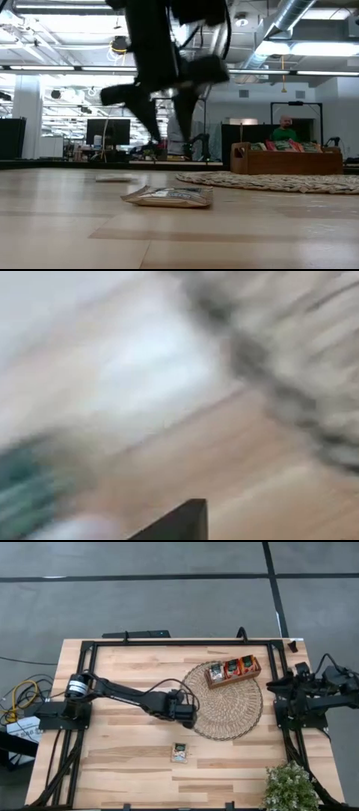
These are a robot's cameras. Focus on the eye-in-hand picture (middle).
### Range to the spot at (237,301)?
16.1 cm

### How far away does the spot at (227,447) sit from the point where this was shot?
16.1 cm

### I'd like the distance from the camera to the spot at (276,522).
15.7 cm

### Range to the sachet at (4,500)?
16.9 cm

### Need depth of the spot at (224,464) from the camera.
16.1 cm

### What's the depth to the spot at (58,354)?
17.0 cm

